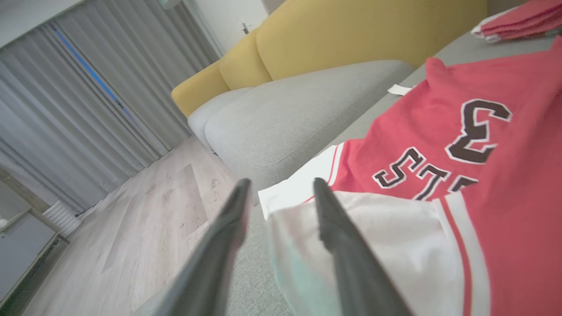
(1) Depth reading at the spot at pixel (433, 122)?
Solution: 0.8 ft.
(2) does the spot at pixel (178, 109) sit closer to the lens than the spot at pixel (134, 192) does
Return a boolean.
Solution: False
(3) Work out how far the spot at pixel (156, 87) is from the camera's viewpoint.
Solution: 9.8 ft.
